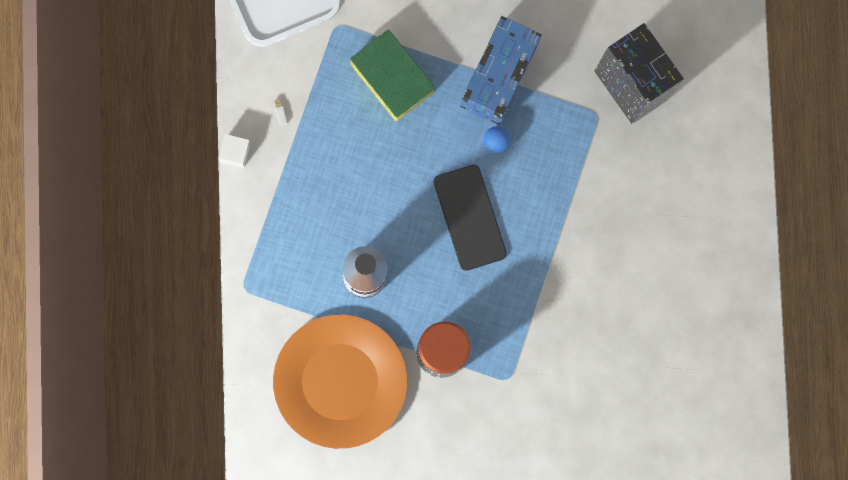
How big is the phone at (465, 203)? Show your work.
Real size ≈ 14.5 cm
Opposite edges: (454, 170), (485, 264)
Size in pixels = √((485 - 454)² + (264 - 170)²) = 99 px
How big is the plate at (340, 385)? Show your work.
Real size ≈ 19.3 cm
Opposite edges: (340, 315), (340, 448)
Size in pixels = 448 - 315 = 133 px
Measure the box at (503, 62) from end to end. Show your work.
Real size ≈ 14.6 cm
Opposite edges: (479, 115), (521, 25)
Size in pixels = √((521 - 479)² + (115 - 25)²) = 99 px
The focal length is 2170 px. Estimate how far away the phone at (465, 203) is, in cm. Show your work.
Depth = focal length × real size / size in pixels = 2170 × 14.5 / 99 = 317.8 cm
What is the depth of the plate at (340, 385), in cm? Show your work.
Depth = focal length × real size / size in pixels = 2170 × 19.3 / 133 = 314.9 cm
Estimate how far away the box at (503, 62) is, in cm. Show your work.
Depth = focal length × real size / size in pixels = 2170 × 14.6 / 99 = 320.0 cm
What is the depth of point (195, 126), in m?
3.920
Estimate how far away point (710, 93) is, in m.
3.236
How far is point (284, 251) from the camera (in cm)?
318.3
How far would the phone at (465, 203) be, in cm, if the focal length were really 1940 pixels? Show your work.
Depth = focal length × real size / size in pixels = 1940 × 14.5 / 99 = 284.1 cm
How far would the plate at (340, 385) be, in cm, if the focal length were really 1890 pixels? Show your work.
Depth = focal length × real size / size in pixels = 1890 × 19.3 / 133 = 274.3 cm
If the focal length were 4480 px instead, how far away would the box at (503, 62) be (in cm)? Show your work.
Depth = focal length × real size / size in pixels = 4480 × 14.6 / 99 = 660.7 cm
